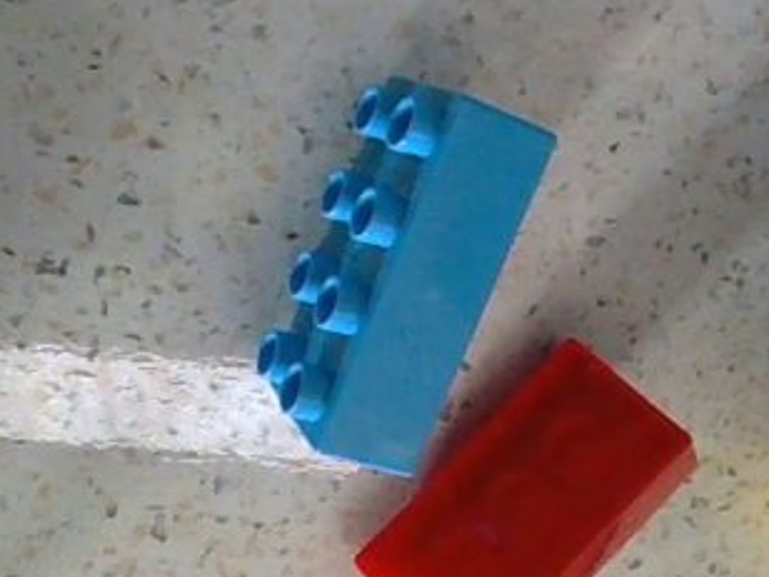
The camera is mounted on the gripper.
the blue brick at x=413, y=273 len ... 0.063 m.
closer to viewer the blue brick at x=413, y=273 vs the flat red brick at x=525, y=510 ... The blue brick.
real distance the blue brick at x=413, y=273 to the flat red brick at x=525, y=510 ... 0.060 m.
